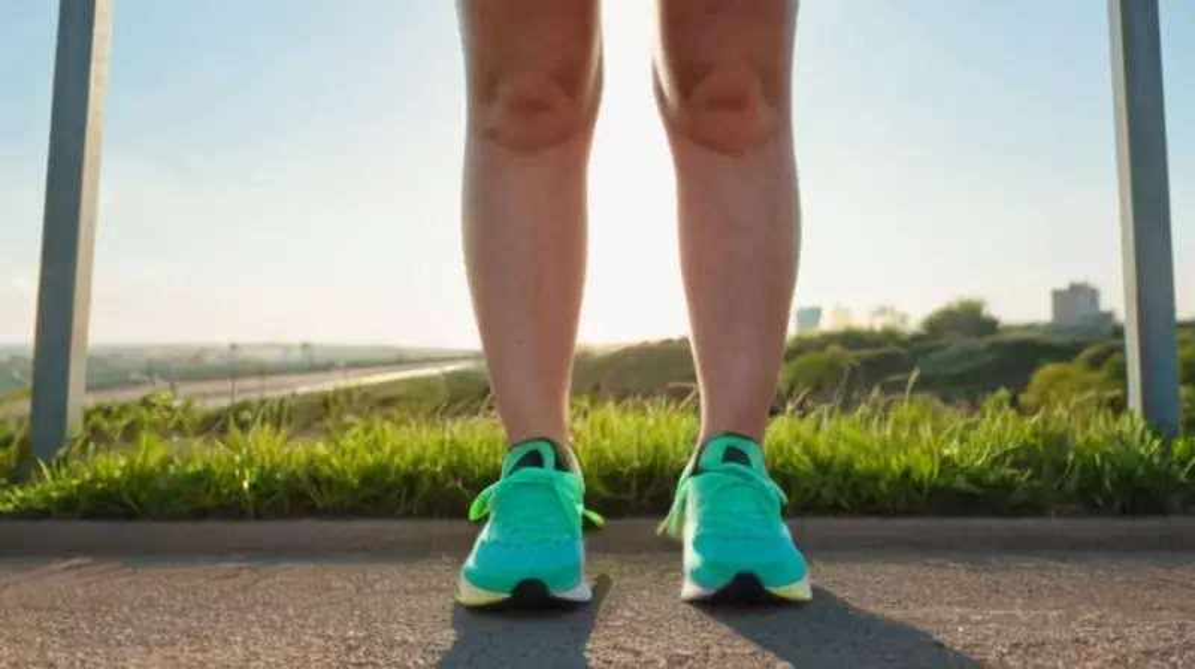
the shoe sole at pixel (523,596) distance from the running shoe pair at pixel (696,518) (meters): 0.15
